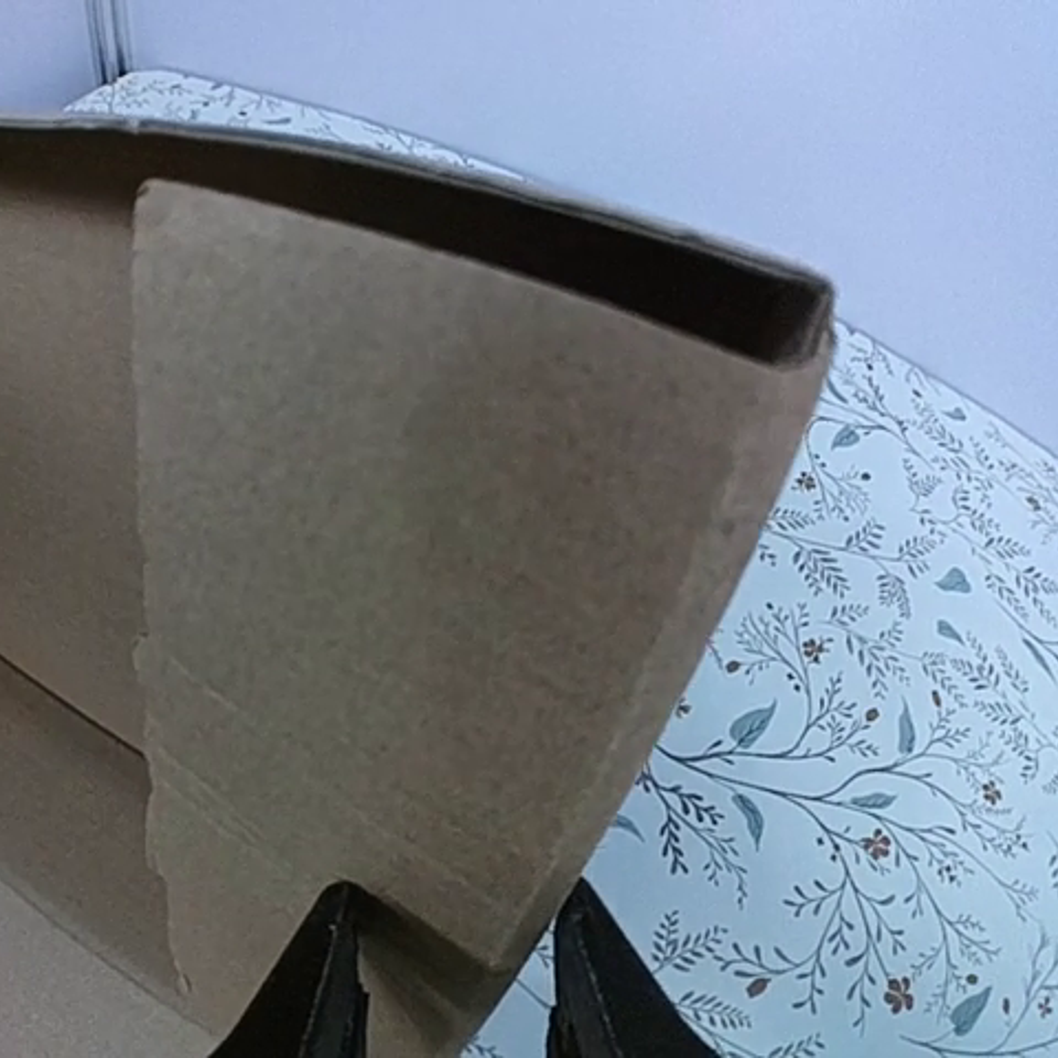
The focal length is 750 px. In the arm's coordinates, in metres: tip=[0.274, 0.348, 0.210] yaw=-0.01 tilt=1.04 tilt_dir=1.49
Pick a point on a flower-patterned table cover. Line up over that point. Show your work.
Flower-patterned table cover: pixel (873, 843)
Where the gripper would land: (398, 955)
Offset right in the image ≈ 0.225 m
Offset up in the image ≈ 0.029 m
Image right, in the arm's axes = (cos(yaw), sin(yaw)) = (cos(-0.01), sin(-0.01)) = (1.000, -0.010)
Image up, in the arm's axes = (-sin(yaw), cos(yaw)) = (0.010, 1.000)
Move = offset right × image right + offset up × image up = 0.225 × (1.000, -0.010) + 0.029 × (0.010, 1.000) = (0.225, 0.027) m
Goal = tip + move = (0.274, 0.348) + (0.225, 0.027) = (0.499, 0.375) m
Distance to move = √(0.225² + 0.027²) = 0.227 m
Lined up already (within 0.02 m)? 0.227 ≥ 0.02, so no
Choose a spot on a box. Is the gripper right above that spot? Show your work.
Box: pixel (84, 552)
Where the gripper would land: (398, 955)
Offset right in the image ≈ -0.089 m
Offset up in the image ≈ 0.089 m
Image right, in the arm's axes = (cos(yaw), sin(yaw)) = (cos(-0.01), sin(-0.01)) = (1.000, -0.010)
Image up, in the arm's axes = (-sin(yaw), cos(yaw)) = (0.010, 1.000)
Move = offset right × image right + offset up × image up = -0.089 × (1.000, -0.010) + 0.089 × (0.010, 1.000) = (-0.088, 0.090) m
Goal = tip + move = (0.274, 0.348) + (-0.088, 0.090) = (0.186, 0.438) m
Distance to move = √((-0.088)² + 0.090²) = 0.126 m
Lined up (within 0.02 m)? 0.126 ≥ 0.02, so no
